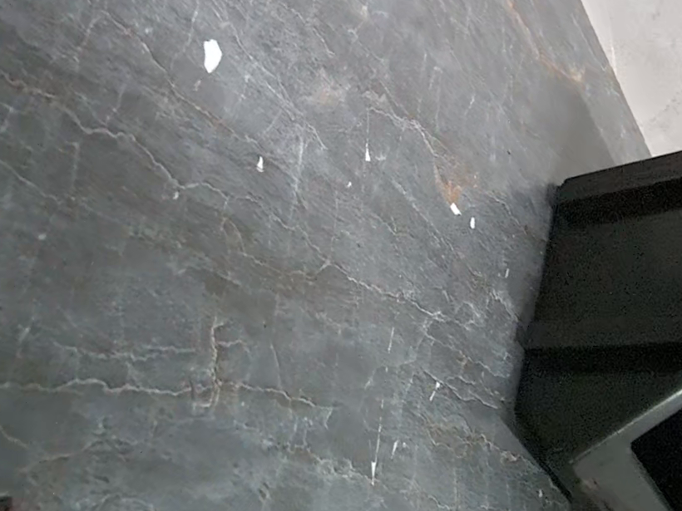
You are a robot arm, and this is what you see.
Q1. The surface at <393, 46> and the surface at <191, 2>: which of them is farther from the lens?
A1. the surface at <393, 46>

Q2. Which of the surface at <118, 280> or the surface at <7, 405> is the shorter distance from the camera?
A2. the surface at <7, 405>

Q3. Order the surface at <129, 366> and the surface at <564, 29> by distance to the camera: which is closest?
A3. the surface at <129, 366>

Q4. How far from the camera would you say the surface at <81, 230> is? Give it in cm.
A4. 12.9 centimetres

